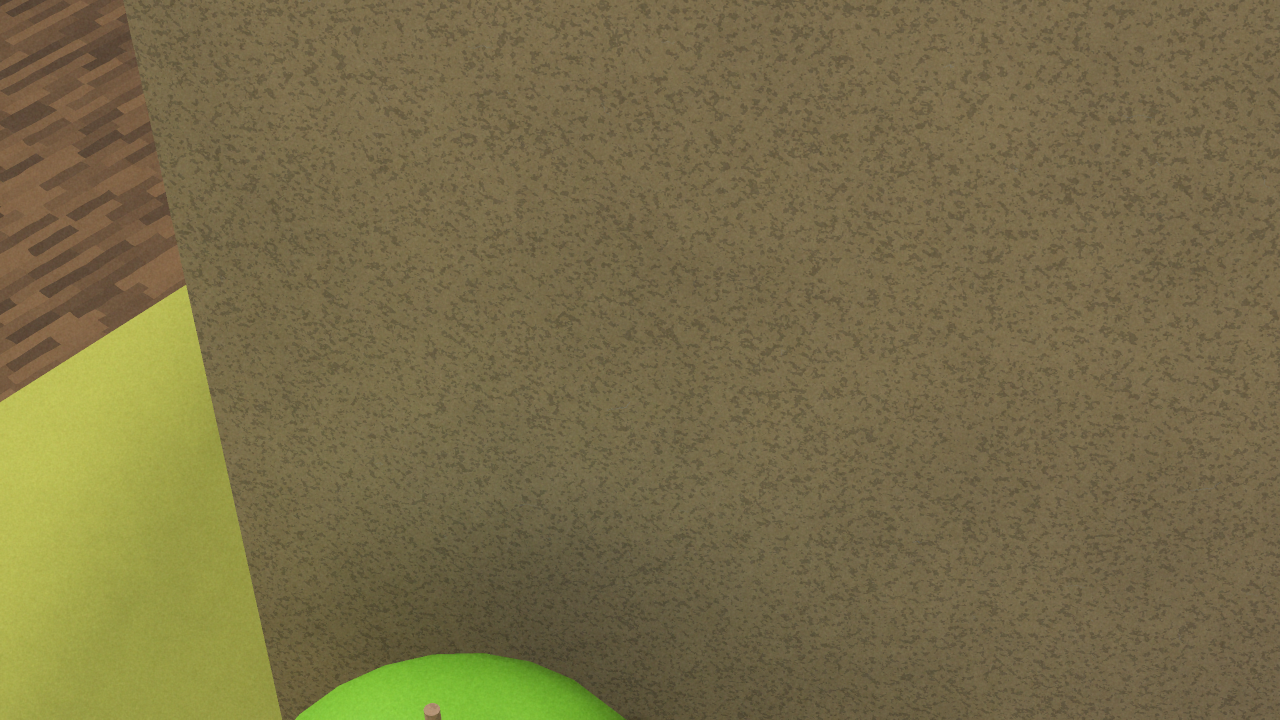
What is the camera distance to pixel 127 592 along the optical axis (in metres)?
0.471

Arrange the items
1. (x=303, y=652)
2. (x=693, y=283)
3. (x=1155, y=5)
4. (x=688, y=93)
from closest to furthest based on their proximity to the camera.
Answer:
(x=1155, y=5), (x=688, y=93), (x=693, y=283), (x=303, y=652)

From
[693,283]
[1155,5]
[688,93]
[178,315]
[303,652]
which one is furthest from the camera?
[178,315]

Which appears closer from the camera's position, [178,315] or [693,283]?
[693,283]

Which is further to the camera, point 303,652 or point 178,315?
point 178,315

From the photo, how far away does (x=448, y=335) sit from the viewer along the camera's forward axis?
1.170 feet

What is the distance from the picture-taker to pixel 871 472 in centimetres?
35.4

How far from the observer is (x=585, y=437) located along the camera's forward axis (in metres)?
0.364

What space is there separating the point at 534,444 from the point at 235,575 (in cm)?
13.0

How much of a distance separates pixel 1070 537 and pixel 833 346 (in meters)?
0.051

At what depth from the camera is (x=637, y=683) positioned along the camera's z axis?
1.321 ft

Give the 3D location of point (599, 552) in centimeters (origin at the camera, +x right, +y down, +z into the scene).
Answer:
(-0.7, 3.3, 38.2)

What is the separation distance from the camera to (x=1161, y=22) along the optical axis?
28.9 cm

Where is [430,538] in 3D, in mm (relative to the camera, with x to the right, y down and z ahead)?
(-37, 31, 390)

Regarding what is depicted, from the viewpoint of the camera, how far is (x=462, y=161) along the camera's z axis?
332 millimetres

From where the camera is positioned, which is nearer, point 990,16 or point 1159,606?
point 990,16

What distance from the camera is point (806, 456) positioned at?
0.355 metres

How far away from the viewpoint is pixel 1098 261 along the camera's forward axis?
31.6 centimetres

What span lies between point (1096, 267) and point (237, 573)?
0.742 ft

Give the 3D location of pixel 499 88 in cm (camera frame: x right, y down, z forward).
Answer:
(-2.0, -3.9, 32.2)

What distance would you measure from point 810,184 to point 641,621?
104 millimetres

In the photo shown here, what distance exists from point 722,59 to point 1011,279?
54mm

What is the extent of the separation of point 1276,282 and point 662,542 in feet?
0.379
